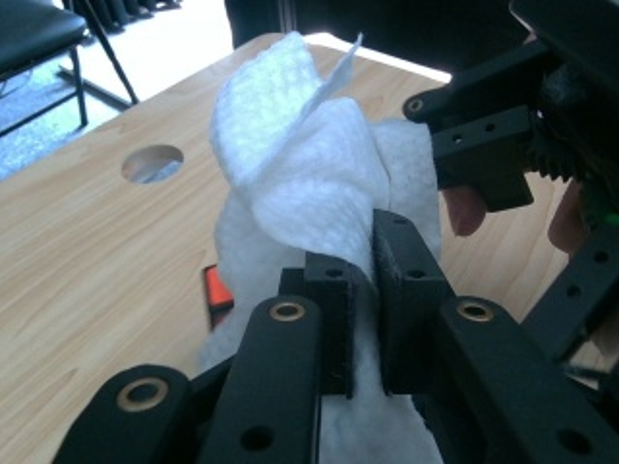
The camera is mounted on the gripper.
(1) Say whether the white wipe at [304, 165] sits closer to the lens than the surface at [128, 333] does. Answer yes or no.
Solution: Yes.
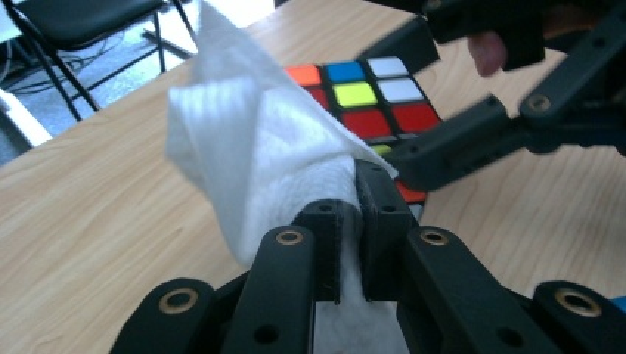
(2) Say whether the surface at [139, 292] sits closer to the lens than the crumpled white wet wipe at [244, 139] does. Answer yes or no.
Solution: No.
